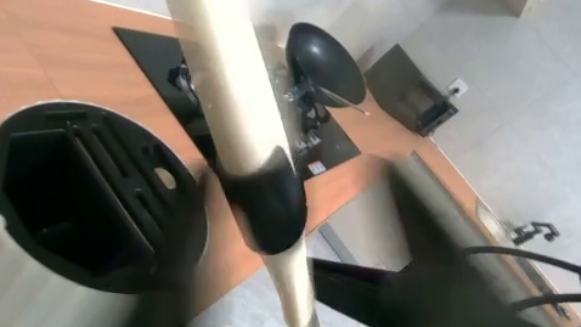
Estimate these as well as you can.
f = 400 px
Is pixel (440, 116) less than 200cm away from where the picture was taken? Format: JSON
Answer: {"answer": true}
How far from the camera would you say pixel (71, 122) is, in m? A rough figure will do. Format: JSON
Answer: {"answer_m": 0.25}
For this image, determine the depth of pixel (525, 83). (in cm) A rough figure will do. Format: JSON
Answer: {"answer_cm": 142}
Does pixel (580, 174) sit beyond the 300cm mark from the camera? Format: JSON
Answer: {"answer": false}
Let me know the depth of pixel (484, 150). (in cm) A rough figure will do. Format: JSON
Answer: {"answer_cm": 150}
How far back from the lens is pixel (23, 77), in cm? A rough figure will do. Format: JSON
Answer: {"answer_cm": 51}
